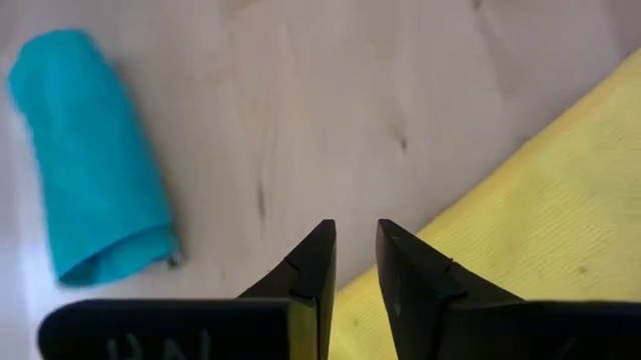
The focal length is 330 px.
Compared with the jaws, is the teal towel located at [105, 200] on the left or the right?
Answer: Left
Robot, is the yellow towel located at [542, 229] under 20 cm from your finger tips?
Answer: Yes
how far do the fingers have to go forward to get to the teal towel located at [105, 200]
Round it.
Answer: 0.08 m
